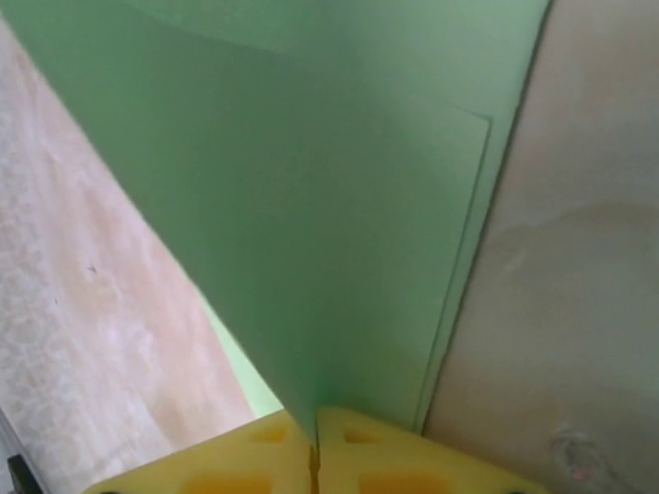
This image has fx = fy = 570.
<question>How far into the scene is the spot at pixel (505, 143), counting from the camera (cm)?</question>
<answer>6.2</answer>
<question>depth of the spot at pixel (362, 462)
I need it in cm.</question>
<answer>7.2</answer>
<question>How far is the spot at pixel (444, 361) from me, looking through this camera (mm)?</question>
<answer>77</answer>
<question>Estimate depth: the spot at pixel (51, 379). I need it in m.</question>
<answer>0.290</answer>
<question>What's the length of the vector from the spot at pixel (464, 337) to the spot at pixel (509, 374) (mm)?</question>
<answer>7</answer>
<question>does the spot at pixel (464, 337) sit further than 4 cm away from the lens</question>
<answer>yes</answer>
